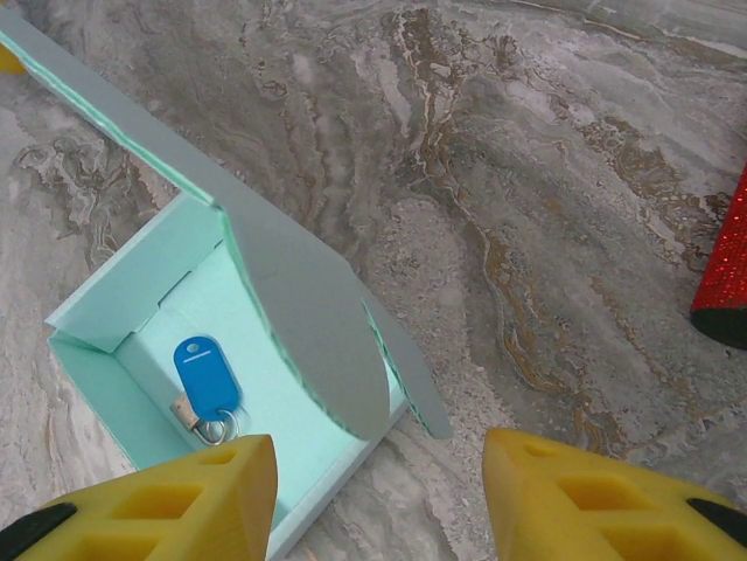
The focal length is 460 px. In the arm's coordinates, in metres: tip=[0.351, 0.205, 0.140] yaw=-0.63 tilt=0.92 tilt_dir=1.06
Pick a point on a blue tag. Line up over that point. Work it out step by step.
Blue tag: at (207, 374)
Going straight down, the gripper lands at: (423, 483)
Offset right in the image ~ -0.106 m
Offset up in the image ~ 0.052 m
Image right, in the arm's axes = (cos(yaw), sin(yaw)) = (cos(-0.63), sin(-0.63)) = (0.808, -0.589)
Image up, in the arm's axes = (-sin(yaw), cos(yaw)) = (0.589, 0.808)
Move = offset right * image right + offset up * image up = -0.106 * (0.808, -0.589) + 0.052 * (0.589, 0.808) = (-0.055, 0.104) m
New position = tip + move = (0.351, 0.205) + (-0.055, 0.104) = (0.296, 0.309) m
Distance to move = sqrt((-0.055)**2 + 0.104**2) = 0.118 m
Lined up to begin with (within 0.02 m)? 0.118 >= 0.02, so no
